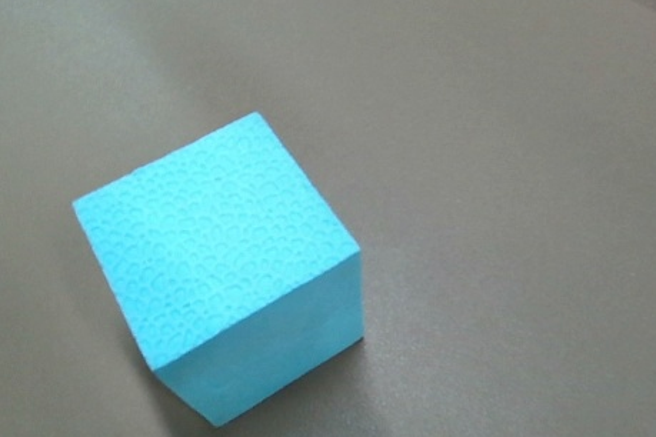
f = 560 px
Determine the physical width of the block at pixel (227, 260). I need it in metres. A rough figure will do. Just the number.
0.06
